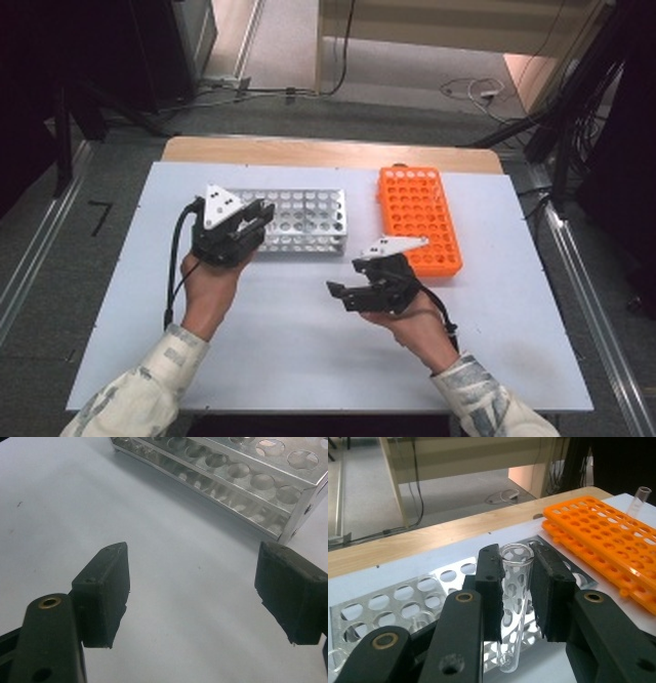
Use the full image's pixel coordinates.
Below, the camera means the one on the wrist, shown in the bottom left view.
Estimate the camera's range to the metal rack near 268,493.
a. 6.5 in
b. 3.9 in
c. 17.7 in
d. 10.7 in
a. 6.5 in
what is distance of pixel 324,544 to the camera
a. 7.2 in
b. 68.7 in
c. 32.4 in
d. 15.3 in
a. 7.2 in
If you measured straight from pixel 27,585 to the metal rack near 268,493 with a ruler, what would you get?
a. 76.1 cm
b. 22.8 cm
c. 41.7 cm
b. 22.8 cm
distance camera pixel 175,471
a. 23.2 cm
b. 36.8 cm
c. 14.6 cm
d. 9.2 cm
a. 23.2 cm
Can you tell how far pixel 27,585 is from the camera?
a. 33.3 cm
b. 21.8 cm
b. 21.8 cm
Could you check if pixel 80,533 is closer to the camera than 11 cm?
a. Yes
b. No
b. No
